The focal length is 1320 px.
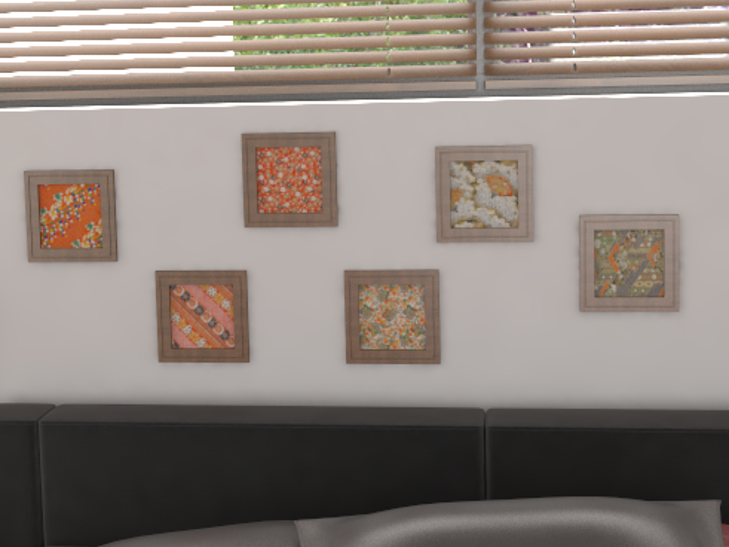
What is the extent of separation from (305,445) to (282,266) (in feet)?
1.28

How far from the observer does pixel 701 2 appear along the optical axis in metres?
2.89

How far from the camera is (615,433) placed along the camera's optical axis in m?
2.60

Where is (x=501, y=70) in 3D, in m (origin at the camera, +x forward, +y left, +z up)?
(2.97, -0.31, 0.46)

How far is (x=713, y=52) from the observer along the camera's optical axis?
2.90m

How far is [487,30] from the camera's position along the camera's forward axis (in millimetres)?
3000

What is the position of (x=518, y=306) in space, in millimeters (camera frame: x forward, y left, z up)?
(2767, -322, -69)

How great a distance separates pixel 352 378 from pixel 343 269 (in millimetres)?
234

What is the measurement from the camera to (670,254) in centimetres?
271

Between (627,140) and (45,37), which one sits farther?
(45,37)

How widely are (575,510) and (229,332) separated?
0.95m

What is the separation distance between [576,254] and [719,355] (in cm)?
36

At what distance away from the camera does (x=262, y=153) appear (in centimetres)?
278

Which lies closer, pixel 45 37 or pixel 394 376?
pixel 394 376

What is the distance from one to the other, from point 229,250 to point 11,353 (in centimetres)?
55

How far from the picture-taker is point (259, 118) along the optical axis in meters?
2.76

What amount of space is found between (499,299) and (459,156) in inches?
12.2

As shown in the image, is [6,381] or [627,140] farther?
[6,381]

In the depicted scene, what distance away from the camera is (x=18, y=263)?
113 inches

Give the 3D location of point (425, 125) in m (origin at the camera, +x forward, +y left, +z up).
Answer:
(2.73, -0.13, 0.31)

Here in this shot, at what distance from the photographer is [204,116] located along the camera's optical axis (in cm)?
278
